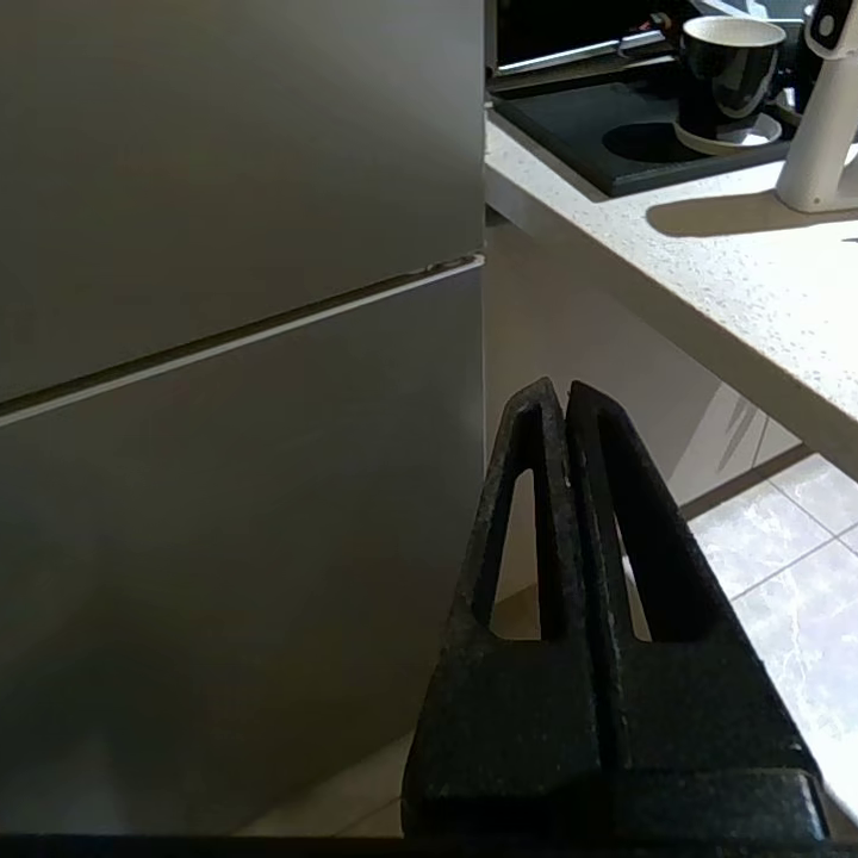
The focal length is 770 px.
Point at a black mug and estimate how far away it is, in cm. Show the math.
Position in the image: (729, 45)
Edges: (685, 81), (774, 88)
Apparent size = sqrt((774 - 685)^2 + (88 - 81)^2) = 89 px
True size ≈ 8.2 cm
Depth = focal length * true size / apparent size = 770 * 8.2 / 89 = 70.9 cm
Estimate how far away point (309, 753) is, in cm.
106.7
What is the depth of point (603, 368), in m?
1.05
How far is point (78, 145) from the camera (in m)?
0.48
